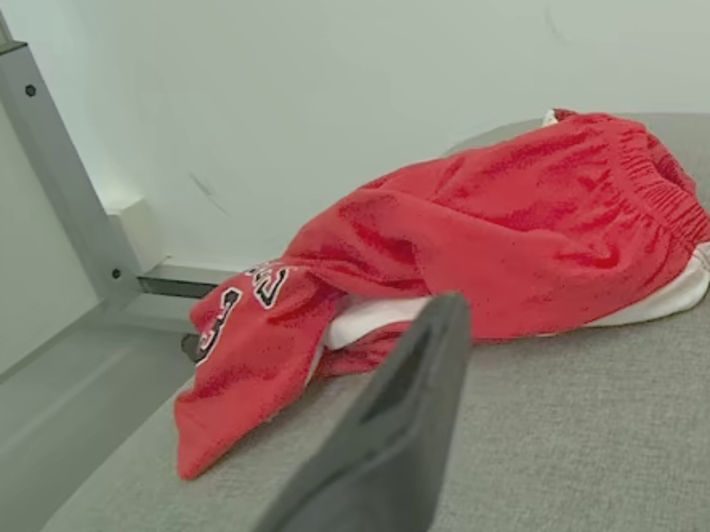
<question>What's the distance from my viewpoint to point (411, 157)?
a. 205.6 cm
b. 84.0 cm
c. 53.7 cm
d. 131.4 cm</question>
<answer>b.</answer>
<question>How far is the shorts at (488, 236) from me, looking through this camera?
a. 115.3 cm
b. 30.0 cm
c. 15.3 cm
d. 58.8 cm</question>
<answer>b.</answer>
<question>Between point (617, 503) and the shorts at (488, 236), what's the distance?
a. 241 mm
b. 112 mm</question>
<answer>b.</answer>
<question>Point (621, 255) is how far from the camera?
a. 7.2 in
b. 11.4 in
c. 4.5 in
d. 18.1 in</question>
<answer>b.</answer>
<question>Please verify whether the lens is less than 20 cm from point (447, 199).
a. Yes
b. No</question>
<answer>b.</answer>
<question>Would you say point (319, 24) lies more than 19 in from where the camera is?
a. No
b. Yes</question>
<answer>b.</answer>
